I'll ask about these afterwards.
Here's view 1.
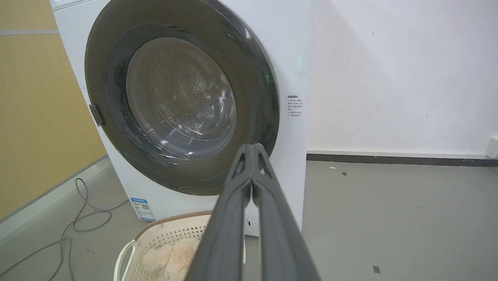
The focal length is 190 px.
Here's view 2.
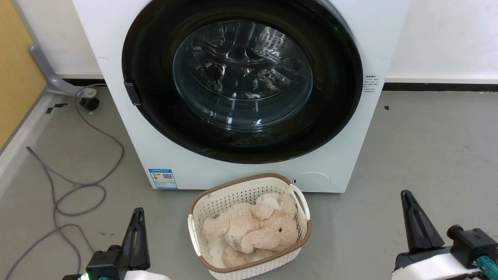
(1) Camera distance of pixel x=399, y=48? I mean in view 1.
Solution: Looks like 0.71 meters.
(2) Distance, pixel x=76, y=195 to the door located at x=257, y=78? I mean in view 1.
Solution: Somewhere around 1.15 meters.
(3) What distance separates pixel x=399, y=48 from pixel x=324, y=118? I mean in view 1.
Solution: It comes to 0.39 meters.
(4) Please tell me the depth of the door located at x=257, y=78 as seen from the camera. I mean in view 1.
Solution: Its depth is about 0.36 meters.
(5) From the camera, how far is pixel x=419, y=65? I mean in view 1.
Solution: 0.73 meters.
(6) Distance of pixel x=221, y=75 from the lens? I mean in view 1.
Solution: It's roughly 0.44 meters from the lens.
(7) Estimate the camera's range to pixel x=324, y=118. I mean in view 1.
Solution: It's roughly 0.90 meters from the lens.
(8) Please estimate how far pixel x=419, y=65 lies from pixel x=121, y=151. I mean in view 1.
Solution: Straight line: 1.11 meters.
